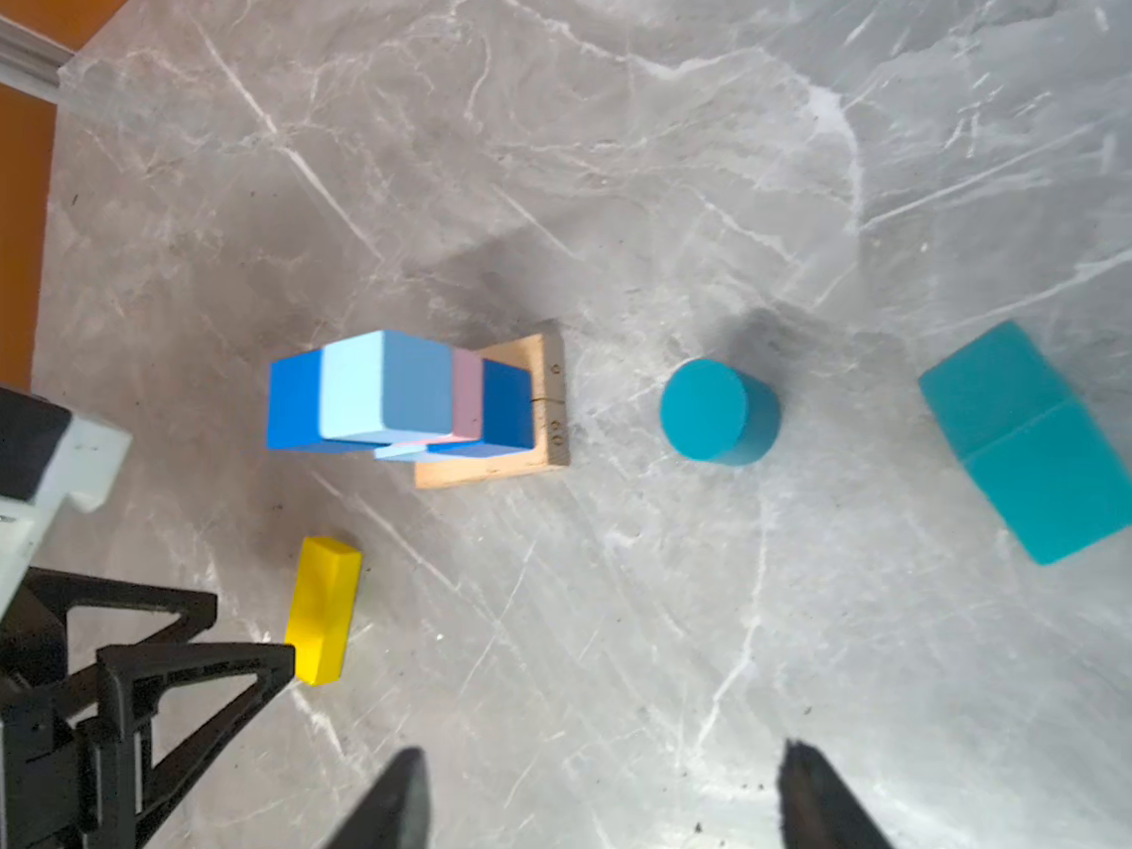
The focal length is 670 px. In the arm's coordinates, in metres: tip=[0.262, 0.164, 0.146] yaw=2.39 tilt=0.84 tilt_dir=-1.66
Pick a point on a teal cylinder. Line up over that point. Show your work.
Teal cylinder: pixel (720, 411)
Spot straight below the gripper: (849, 639)
Offset right in the picture ≈ -0.028 m
Offset up in the picture ≈ 0.065 m
Picture right, in the arm's axes = (cos(yaw), sin(yaw)) = (cos(2.39), sin(2.39)) = (-0.731, 0.683)
Picture up, in the arm's axes = (-sin(yaw), cos(yaw)) = (-0.683, -0.731)
Move = offset right · picture right + offset up · picture up = -0.028 · (-0.731, 0.683) + 0.065 · (-0.683, -0.731) = (-0.024, -0.067) m
Goal = tip + move = (0.262, 0.164) + (-0.024, -0.067) = (0.238, 0.097) m
Length of the move = √((-0.024)² + (-0.067)²) = 0.071 m
Already lined up (within 0.02 m)? 0.071 ≥ 0.02, so no
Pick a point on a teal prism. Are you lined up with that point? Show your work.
Teal prism: pixel (1034, 441)
Spot straight below the gripper: (849, 639)
Offset right in the picture ≈ 0.053 m
Offset up in the picture ≈ 0.052 m
Picture right, in the arm's axes = (cos(yaw), sin(yaw)) = (cos(2.39), sin(2.39)) = (-0.731, 0.683)
Picture up, in the arm's axes = (-sin(yaw), cos(yaw)) = (-0.683, -0.731)
Move = offset right · picture right + offset up · picture up = 0.053 · (-0.731, 0.683) + 0.052 · (-0.683, -0.731) = (-0.074, -0.002) m
Goal = tip + move = (0.262, 0.164) + (-0.074, -0.002) = (0.188, 0.162) m
Length of the move = √((-0.074)² + (-0.002)²) = 0.074 m
Lined up (within 0.02 m)? 0.074 ≥ 0.02, so no
